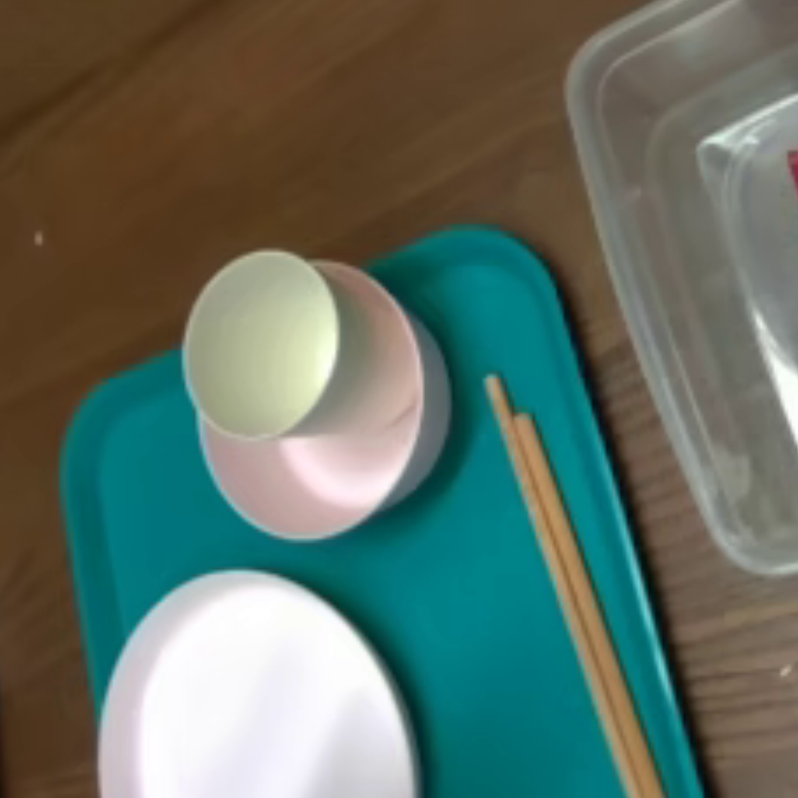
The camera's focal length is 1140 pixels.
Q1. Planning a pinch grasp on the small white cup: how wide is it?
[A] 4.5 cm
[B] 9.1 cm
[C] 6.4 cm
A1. [B] 9.1 cm

